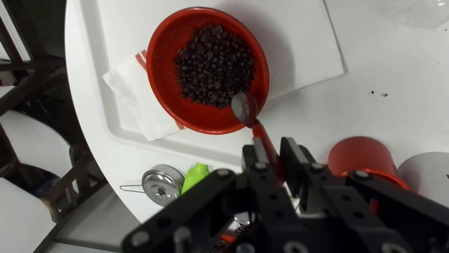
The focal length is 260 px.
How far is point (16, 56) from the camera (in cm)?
88.8
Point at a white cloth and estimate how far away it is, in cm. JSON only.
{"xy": [127, 78], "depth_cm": 41.9}
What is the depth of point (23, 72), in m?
1.02
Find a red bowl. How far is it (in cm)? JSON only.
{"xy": [208, 119], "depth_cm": 36.8}
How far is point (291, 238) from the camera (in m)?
0.07
